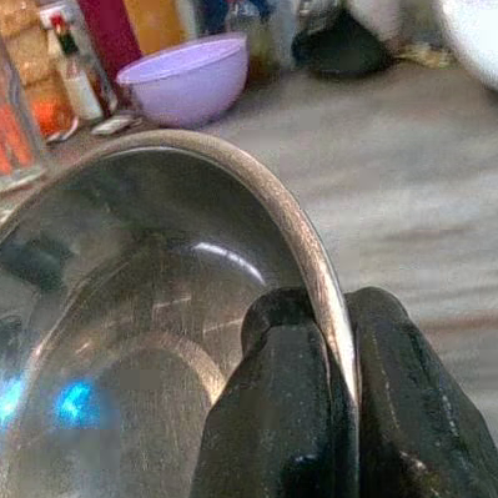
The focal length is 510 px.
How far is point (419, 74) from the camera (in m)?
0.439
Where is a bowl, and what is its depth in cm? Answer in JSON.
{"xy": [186, 84], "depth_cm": 45.5}
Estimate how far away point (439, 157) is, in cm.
29.9
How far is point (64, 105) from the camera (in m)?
0.597
